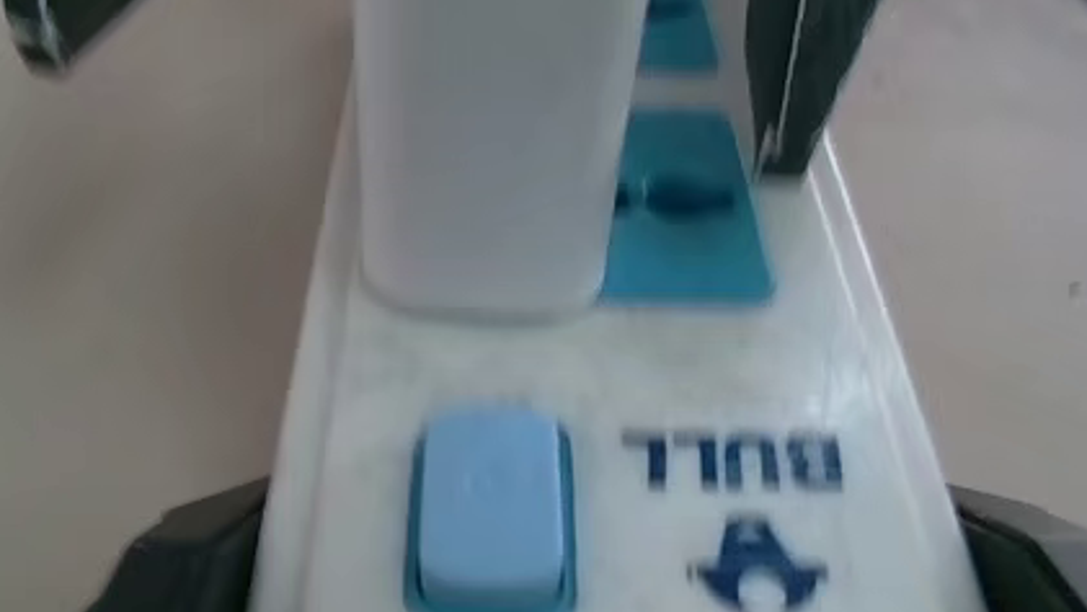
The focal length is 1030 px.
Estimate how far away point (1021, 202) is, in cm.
16.3
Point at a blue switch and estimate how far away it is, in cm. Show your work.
Position in the image: (494, 540)
Opposite edges: (411, 515), (569, 515)
Size in pixels = 569 - 411 = 158 px
Real size: about 1.2 cm
Distance from the camera = focal length * real size / size in pixels = 1030 * 1.2 / 158 = 7.8 cm
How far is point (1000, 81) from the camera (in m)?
0.19
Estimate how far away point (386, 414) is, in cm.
9.1
